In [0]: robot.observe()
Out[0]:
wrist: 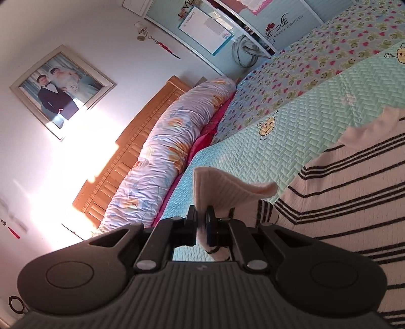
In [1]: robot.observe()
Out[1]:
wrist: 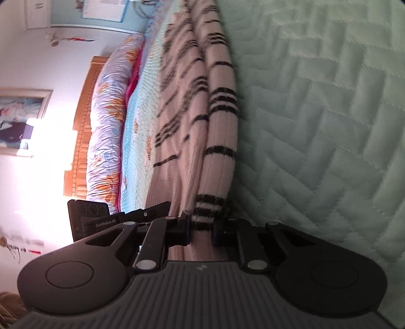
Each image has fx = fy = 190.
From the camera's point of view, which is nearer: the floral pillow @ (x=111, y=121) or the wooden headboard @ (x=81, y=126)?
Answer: The floral pillow.
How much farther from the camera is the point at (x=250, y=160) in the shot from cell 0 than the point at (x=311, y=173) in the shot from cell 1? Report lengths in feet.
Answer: 1.7 feet.
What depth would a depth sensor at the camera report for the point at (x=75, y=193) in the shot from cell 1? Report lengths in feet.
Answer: Around 4.0 feet.
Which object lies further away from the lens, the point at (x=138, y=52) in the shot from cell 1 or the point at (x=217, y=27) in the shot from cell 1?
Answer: The point at (x=138, y=52) in the shot from cell 1.
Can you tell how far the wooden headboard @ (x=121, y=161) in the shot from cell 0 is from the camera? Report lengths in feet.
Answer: Around 4.2 feet.
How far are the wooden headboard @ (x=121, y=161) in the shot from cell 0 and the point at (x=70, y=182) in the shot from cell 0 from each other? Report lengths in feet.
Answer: Around 1.5 feet.
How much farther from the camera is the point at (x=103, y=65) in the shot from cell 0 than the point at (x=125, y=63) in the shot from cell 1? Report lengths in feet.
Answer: 1.0 feet.
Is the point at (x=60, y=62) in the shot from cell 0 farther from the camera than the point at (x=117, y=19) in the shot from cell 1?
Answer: No.
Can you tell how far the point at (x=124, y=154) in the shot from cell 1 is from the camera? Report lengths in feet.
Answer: Around 3.4 feet.
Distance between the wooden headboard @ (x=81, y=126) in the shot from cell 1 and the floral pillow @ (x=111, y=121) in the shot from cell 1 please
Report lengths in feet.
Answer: Around 1.7 feet.
